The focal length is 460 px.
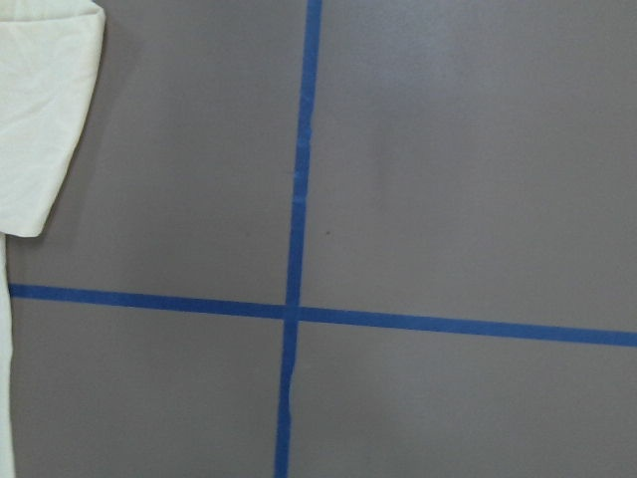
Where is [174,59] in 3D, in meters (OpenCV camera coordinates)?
(-0.098, -0.120, 0.311)

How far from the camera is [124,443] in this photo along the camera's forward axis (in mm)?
323

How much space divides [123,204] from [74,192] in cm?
3.6

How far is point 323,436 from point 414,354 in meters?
0.085

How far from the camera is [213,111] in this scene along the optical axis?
1.020ft

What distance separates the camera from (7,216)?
30.7 cm

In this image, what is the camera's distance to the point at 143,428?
32.2 cm

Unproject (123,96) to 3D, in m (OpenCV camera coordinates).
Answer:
(-0.133, -0.096, 0.314)

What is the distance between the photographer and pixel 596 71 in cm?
30.0

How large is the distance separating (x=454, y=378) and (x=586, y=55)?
0.758 feet

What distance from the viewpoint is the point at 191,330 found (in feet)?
1.043

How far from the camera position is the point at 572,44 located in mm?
300

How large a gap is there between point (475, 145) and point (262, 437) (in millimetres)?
246

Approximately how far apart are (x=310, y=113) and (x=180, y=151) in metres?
0.092

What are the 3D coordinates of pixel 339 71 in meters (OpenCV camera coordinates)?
(0.013, -0.111, 0.306)

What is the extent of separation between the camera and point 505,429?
31.3 cm

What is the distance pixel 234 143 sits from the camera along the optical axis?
31.1 centimetres
